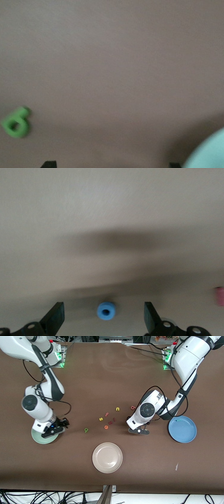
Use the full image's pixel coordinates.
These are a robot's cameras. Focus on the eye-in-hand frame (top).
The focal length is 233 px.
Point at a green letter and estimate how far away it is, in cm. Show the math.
Location: (16, 122)
Endpoints: (12, 113), (27, 134)
Span in the image = sqrt((27 - 12)^2 + (134 - 113)^2) = 26 px
Physical span: about 2.9 cm
Depth = focal length * physical span / span in the image = 233 * 2.9 / 26 = 26.0 cm
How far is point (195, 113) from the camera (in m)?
0.247
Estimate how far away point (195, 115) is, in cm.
24.7
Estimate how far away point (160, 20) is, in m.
0.246
